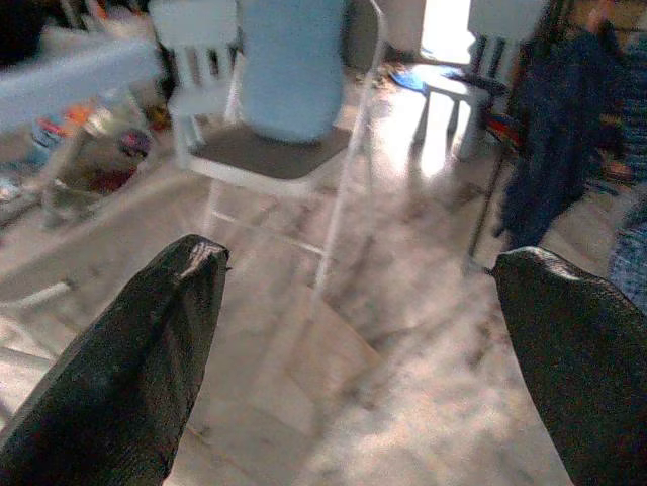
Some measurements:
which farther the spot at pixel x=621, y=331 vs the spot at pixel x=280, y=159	The spot at pixel x=280, y=159.
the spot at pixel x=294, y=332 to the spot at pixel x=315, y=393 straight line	188 mm.
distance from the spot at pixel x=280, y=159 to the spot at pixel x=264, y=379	529 mm.
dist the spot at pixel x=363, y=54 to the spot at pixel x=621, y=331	977 mm.
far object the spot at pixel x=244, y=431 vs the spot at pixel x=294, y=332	The spot at pixel x=294, y=332.
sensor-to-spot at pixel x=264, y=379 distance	997 mm.
